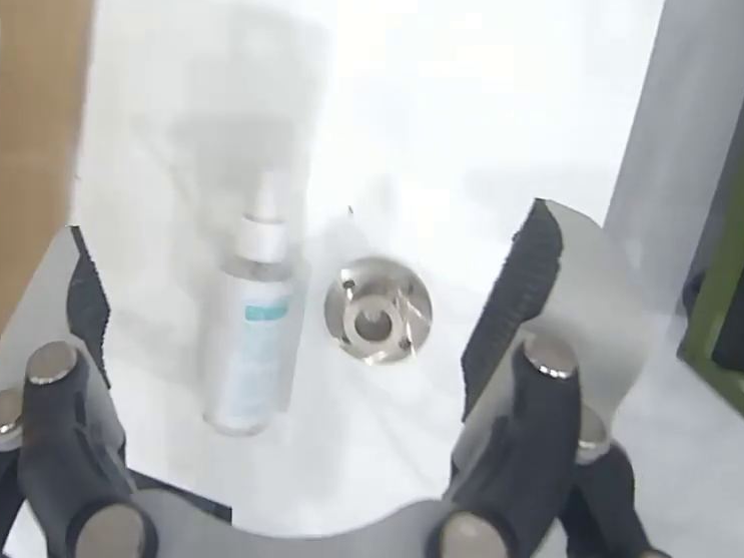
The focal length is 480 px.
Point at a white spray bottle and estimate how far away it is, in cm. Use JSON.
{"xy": [247, 342], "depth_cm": 24.1}
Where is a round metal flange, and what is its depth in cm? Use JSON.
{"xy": [377, 309], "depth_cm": 25.1}
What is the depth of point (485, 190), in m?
0.232
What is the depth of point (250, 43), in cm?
25.3
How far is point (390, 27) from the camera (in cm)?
23.4
